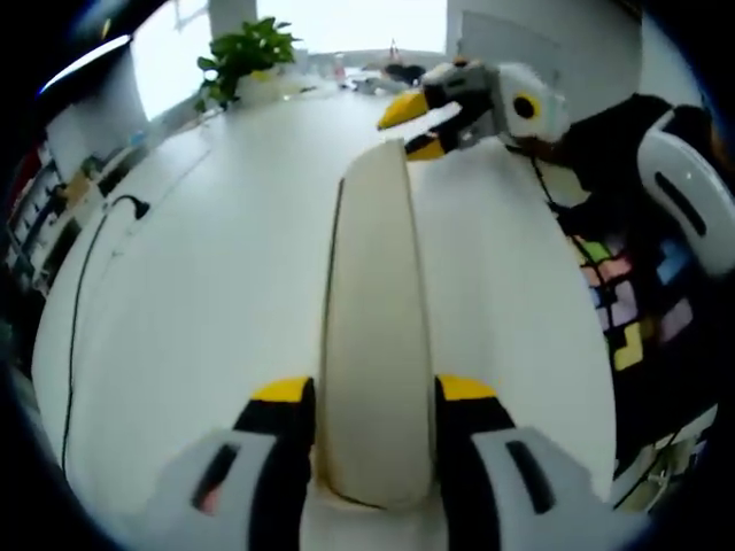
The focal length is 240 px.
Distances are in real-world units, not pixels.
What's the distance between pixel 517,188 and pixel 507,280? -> 148 mm
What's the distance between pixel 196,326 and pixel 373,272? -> 141 mm
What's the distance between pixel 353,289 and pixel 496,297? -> 103 mm
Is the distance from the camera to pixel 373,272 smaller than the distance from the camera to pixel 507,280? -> Yes
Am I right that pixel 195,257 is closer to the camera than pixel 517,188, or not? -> Yes
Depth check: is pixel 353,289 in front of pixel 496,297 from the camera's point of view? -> Yes
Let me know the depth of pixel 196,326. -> 141 mm
